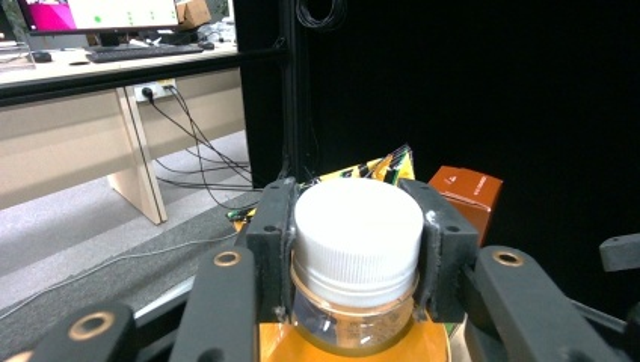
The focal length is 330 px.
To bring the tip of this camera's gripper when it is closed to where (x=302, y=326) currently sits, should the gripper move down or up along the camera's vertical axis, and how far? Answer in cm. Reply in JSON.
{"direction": "down", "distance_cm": 2.8}

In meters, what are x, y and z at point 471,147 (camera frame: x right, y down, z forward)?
(0.452, -0.104, 0.976)

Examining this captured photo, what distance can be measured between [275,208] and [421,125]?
1.04 m

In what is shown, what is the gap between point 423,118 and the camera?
41.13 inches

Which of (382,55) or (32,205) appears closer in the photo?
(382,55)

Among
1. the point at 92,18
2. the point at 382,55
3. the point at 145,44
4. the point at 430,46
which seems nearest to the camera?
the point at 430,46

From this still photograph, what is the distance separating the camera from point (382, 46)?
1.04 metres

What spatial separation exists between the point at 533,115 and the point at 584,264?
0.44 meters

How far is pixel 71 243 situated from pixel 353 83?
1.37 meters

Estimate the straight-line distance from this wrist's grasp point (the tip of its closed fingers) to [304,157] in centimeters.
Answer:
127.2

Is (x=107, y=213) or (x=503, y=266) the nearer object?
(x=503, y=266)

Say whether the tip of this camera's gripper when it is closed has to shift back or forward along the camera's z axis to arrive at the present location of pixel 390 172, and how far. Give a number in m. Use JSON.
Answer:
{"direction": "forward", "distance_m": 0.163}

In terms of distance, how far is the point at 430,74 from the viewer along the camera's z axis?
3.221ft

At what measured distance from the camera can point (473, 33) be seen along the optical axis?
0.87 m

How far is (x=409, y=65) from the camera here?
101.1cm

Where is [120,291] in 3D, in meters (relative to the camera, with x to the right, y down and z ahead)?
(-0.740, 0.408, 1.206)

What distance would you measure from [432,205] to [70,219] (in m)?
1.91

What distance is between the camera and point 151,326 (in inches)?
2.48

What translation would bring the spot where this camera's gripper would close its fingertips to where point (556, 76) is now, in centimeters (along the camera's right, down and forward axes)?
(56.7, -26.6, 68.1)

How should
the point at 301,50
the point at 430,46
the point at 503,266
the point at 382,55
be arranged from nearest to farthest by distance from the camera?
the point at 503,266 → the point at 430,46 → the point at 382,55 → the point at 301,50

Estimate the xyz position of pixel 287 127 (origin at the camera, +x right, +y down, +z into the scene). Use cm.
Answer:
(-13.0, -21.9, 132.5)

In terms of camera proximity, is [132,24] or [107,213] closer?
[132,24]

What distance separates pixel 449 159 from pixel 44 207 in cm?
189.3

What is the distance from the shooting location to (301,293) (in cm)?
8.1

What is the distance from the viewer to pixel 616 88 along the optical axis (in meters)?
0.74

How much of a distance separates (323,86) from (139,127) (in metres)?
0.75

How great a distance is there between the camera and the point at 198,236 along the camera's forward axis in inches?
58.16
